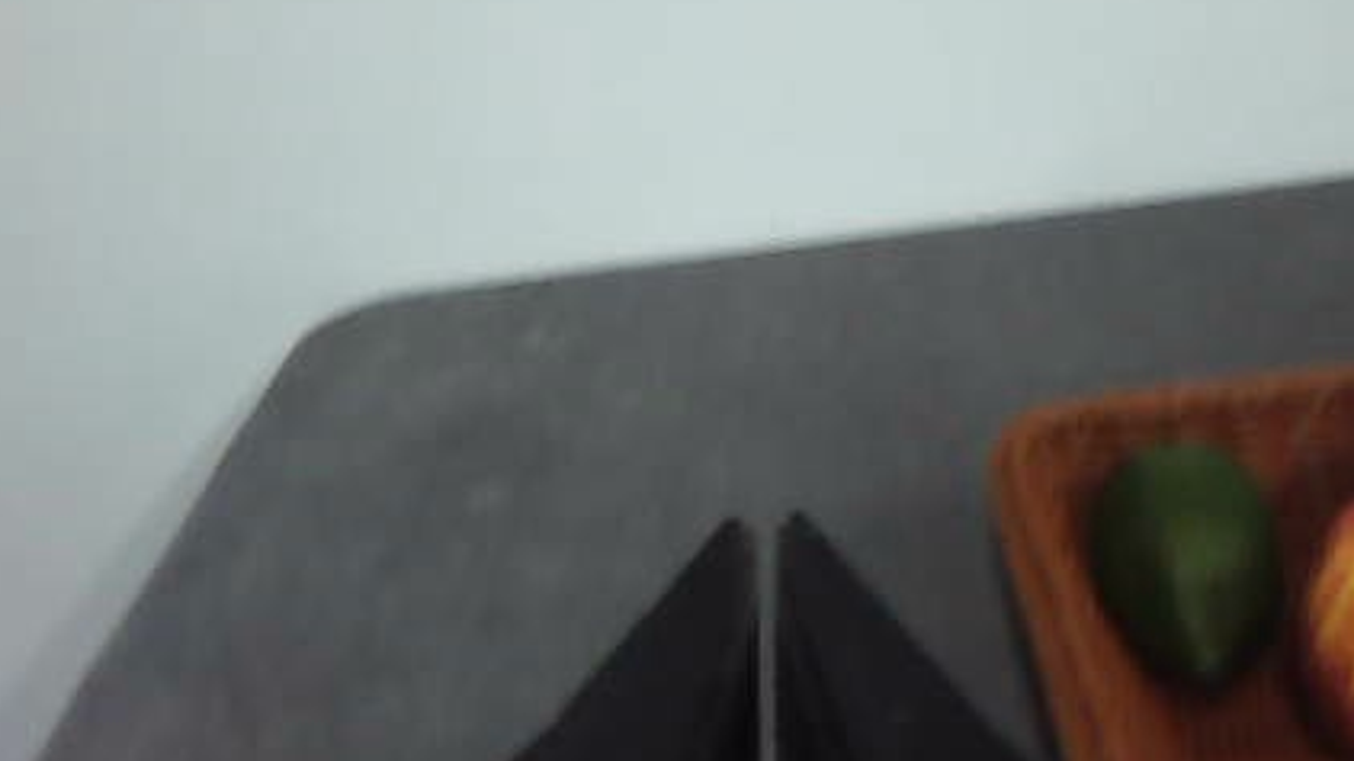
Prompt: how wide would u say the green fruit is
a: 5.3 centimeters
b: 2.5 centimeters
Response: a

